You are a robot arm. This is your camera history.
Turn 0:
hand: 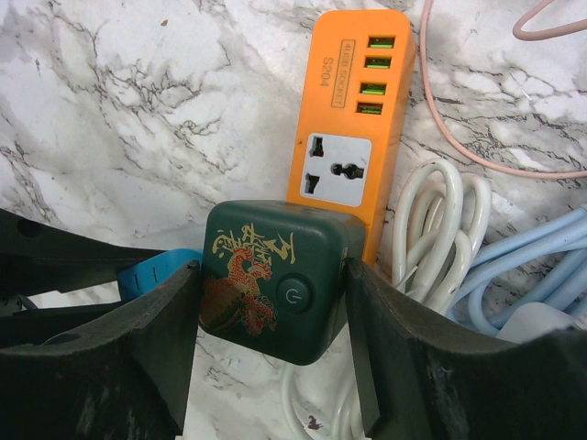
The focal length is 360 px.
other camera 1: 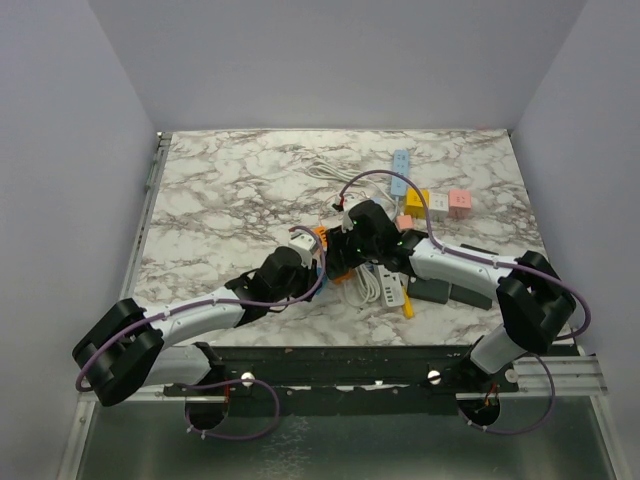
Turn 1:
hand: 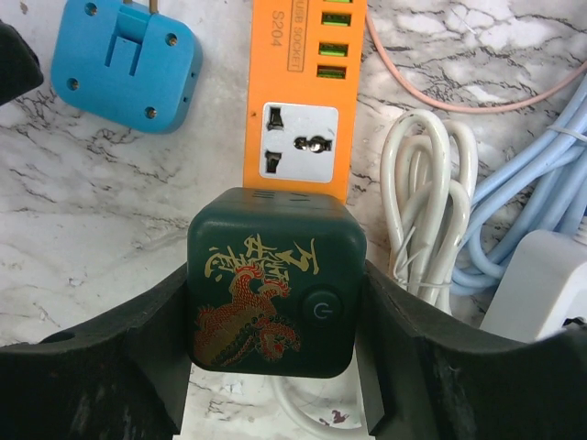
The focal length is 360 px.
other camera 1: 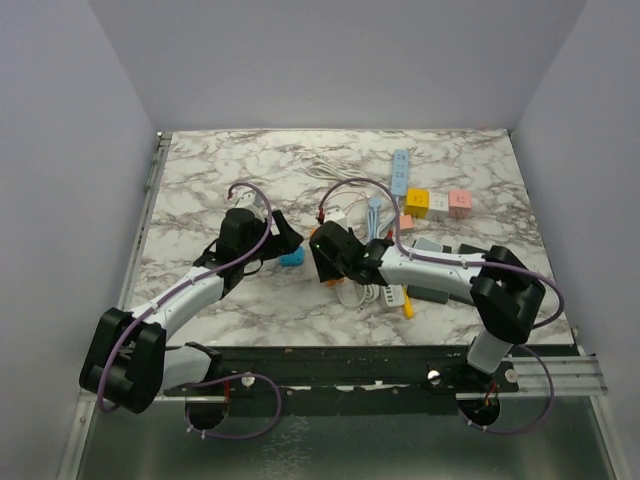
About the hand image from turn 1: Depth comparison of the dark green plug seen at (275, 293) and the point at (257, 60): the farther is the point at (257, 60).
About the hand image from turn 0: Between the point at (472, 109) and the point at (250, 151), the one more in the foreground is the point at (472, 109).
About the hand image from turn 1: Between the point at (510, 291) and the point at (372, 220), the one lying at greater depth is the point at (372, 220).
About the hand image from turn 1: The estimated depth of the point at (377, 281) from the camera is 11.5 centimeters.
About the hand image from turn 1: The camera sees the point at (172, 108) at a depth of 17.5 centimeters.
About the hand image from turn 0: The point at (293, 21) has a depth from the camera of 21.6 centimeters.
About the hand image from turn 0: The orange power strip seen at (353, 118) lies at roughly 17.8 centimeters from the camera.
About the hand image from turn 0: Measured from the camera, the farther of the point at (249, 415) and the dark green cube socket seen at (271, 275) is the point at (249, 415).
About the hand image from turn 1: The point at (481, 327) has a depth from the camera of 18.5 centimeters.
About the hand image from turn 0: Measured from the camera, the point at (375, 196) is 17.6 centimeters away.
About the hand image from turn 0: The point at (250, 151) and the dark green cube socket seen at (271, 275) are 11.8 centimeters apart.
